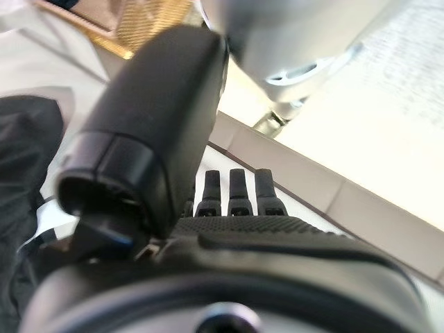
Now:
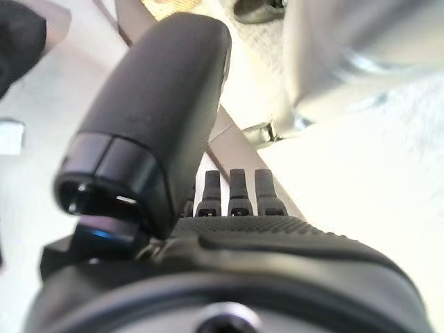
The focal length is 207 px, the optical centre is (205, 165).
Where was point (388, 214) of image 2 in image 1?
[431, 144]
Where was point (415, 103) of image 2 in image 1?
[403, 29]
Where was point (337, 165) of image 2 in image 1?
[357, 118]
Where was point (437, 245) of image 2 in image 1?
out of view
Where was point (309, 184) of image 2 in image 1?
[338, 148]
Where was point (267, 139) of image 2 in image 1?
[277, 126]
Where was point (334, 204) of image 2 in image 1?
[371, 157]
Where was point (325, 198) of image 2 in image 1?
[361, 155]
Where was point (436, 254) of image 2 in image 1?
out of view
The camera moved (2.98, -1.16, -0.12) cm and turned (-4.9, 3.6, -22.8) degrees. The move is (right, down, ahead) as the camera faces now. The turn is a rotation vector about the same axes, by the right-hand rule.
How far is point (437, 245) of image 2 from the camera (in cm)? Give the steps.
Same point in image 1: out of view, so can't triangulate
Estimated depth ≈ 53.0 cm
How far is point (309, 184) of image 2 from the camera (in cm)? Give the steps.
Same point in image 1: (338, 148)
Lens distortion: small
Without the rotation = (338, 148) rotated by (4.9, -3.6, 22.8) degrees = (320, 180)
Shift in x = 320 - 309 = 11 px
Pixels from centre = 320 - 205 = 115 px
Depth = (focal length × move right - pixels from centre × move ahead) / shift = (207 × 2.98 - 115 × (-0.12)) / 11 = (616.86 - (-13.8)) / 11 = 630.66 / 11 = 57.3 cm
